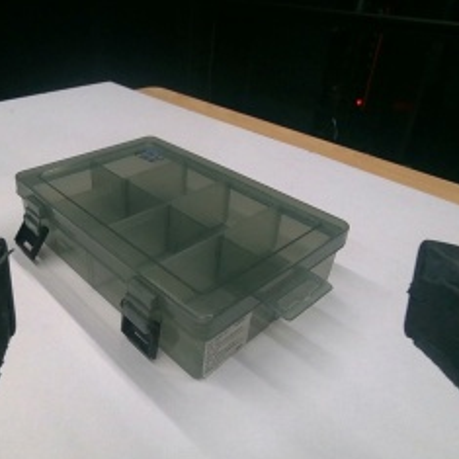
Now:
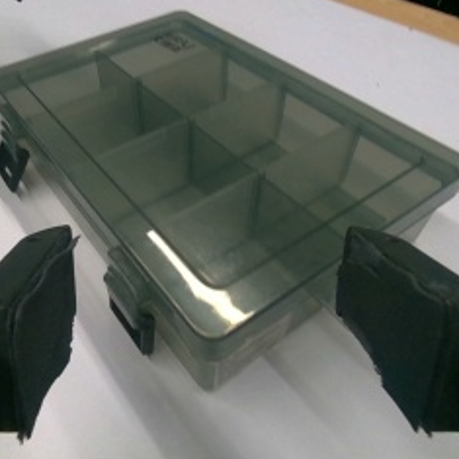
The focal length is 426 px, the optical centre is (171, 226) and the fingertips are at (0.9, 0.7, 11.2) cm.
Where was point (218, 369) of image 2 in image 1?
[206, 353]
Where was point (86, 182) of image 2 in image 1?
[106, 241]
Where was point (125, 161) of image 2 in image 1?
[127, 230]
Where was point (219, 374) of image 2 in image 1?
[207, 360]
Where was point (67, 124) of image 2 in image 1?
[83, 205]
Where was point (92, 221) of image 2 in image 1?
[112, 266]
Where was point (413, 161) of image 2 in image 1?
[313, 225]
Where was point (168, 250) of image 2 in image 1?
[170, 276]
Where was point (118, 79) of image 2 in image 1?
[110, 179]
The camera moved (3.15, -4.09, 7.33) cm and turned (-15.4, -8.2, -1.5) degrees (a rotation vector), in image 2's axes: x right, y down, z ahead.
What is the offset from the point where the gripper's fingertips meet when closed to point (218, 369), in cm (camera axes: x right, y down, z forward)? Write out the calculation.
Same point in image 1: (206, 353)
Lens distortion: small
Corrected for the turn = (206, 353) rotated by (15.4, 8.2, 1.5) degrees = (264, 238)
Parallax in y = 238 - 369 = -131 px
Pixels from centre = 238 - 226 = 12 px
Depth = (focal length × move down - pixels from centre × move ahead) / parallax = (426 × (-4.09) - 12 × 7.33) / (-131) = (-1742.34 - 87.96) / (-131) = -1830.3 / (-131) = 14.0 cm
Right of the camera = (x - centre x) × depth / focal length = (218 - 171) × 14.0 / 426 = 1.5 cm
Down from the camera = (y - centre y) × depth / focal length = (369 - 226) × 14.0 / 426 = 4.7 cm
Offset = (right, down, depth) - fingertips = (1.5, 4.7, 14.0) - (0.9, 0.7, 11.2) = (0.6, 4.0, 2.8) cm
Between the fingers? no
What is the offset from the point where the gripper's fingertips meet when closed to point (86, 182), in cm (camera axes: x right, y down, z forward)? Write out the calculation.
Same point in image 1: (106, 241)
Lens distortion: small
Corrected for the turn = (106, 241) rotated by (15.4, 8.2, 1.5) degrees = (168, 124)
Parallax in x = 168 - 86 = 82 px
Pixels from centre = 168 - 171 = -3 px
Depth = (focal length × move right - pixels from centre × move ahead) / parallax = (426 × 3.15 - (-3) × 7.33) / 82 = (1341.9 - (-21.99)) / 82 = 1363.89 / 82 = 16.6 cm
Right of the camera = (x - centre x) × depth / focal length = (86 - 171) × 16.6 / 426 = -3.3 cm
Down from the camera = (y - centre y) × depth / focal length = (182 - 226) × 16.6 / 426 = -1.7 cm
Offset = (right, down, depth) - fingertips = (-3.3, -1.7, 16.6) - (0.9, 0.7, 11.2) = (-4.2, -2.4, 5.4) cm
Between the fingers? no
